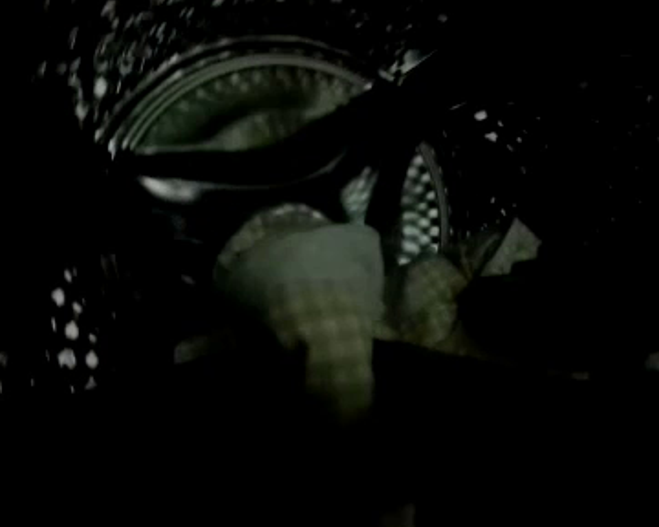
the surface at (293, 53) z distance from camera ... 0.303 meters
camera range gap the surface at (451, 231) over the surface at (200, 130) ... 0.152 meters
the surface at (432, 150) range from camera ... 0.406 meters
